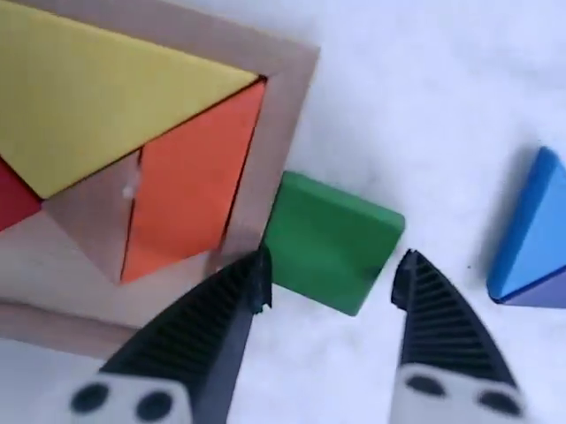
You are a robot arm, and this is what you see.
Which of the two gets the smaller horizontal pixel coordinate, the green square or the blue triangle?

the green square

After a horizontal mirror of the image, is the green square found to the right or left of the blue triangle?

right

